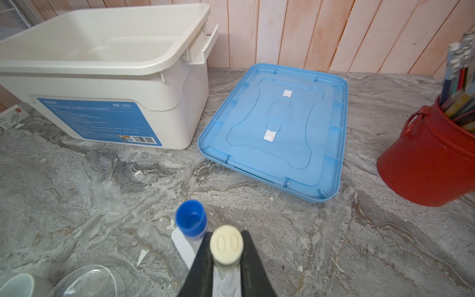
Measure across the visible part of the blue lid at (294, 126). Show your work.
Actual size ≈ 25.4 cm
Edges: (226, 98), (343, 147)
Size in pixels = √((343 - 226)² + (147 - 98)²) = 127 px
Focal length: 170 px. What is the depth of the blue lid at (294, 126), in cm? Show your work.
Depth = focal length · actual size / size in pixels = 170 · 25.4 / 127 = 34.0 cm
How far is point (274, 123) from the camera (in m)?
0.343
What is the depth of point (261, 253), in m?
0.214
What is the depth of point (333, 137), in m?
0.310
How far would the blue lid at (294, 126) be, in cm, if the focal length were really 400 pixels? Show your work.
Depth = focal length · actual size / size in pixels = 400 · 25.4 / 127 = 80.0 cm
